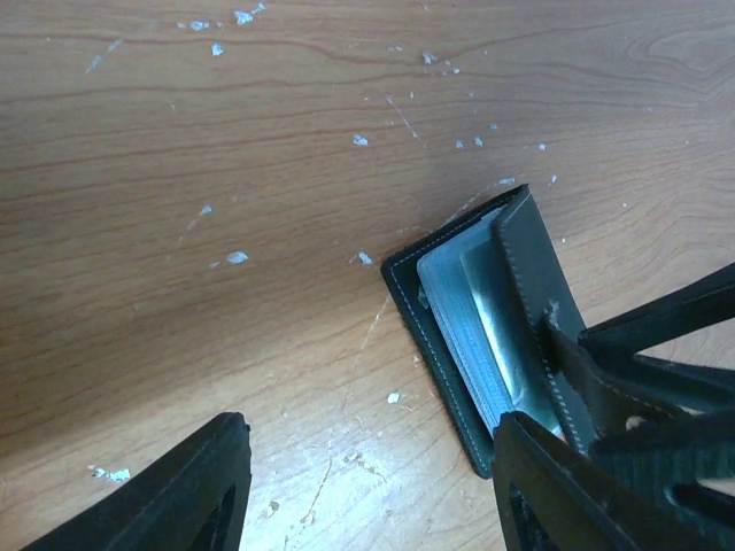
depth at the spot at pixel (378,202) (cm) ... 18
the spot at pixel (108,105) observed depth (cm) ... 13
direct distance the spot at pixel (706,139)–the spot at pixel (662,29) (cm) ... 9
